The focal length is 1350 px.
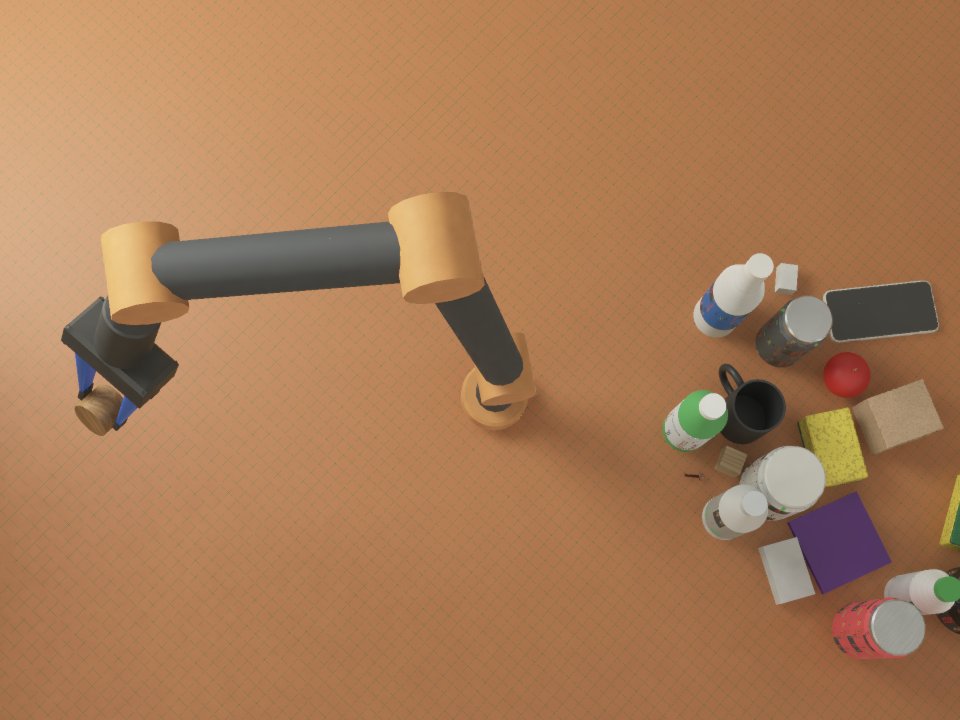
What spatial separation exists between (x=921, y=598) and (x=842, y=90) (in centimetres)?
71.7

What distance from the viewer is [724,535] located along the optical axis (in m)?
1.697

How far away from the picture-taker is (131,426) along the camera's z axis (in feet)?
5.658

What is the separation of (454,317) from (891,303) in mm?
836

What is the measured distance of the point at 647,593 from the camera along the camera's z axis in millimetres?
1716

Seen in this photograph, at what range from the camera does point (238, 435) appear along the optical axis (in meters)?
1.730

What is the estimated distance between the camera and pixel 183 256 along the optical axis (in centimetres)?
112.0

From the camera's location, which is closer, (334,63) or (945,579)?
(945,579)

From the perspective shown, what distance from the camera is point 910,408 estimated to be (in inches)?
68.02

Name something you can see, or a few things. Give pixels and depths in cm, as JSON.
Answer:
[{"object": "bottle", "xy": [732, 296], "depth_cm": 164.7}, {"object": "tile", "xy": [839, 542], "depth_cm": 173.6}]

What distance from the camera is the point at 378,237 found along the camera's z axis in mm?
1068

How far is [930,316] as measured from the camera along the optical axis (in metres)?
1.813

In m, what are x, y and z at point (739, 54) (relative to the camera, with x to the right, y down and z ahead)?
(0.365, -0.429, 1.892)

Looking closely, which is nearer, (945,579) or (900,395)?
(945,579)

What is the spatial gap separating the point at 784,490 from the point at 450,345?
18.36 inches

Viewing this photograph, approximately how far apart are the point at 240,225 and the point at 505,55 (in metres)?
0.437

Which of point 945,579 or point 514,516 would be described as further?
point 514,516

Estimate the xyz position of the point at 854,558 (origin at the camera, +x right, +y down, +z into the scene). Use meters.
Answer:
(0.482, 0.255, 1.733)
